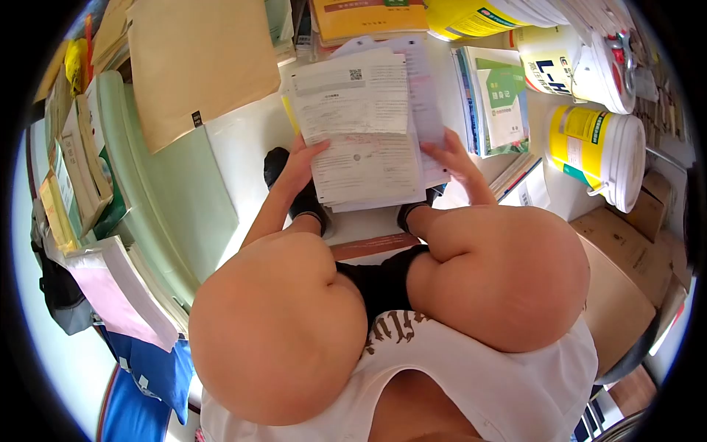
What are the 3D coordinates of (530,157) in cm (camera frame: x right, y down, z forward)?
(56.5, -20.7, 56.3)

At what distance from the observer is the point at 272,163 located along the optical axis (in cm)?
51.5

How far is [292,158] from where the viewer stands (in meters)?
0.41

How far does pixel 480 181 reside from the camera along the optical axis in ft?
1.29

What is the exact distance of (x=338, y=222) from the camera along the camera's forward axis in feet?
2.03

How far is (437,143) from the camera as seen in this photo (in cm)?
40.6

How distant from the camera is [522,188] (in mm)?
579

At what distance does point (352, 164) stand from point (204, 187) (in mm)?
335

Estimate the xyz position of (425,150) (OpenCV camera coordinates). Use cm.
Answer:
(13.3, -14.0, 42.2)

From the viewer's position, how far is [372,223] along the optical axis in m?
0.64

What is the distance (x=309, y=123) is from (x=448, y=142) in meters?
0.27

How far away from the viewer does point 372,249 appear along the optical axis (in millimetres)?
607

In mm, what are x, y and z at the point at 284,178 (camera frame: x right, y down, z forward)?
(-142, -79, 415)

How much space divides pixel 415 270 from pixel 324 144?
0.28 m

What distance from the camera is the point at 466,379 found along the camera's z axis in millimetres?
153
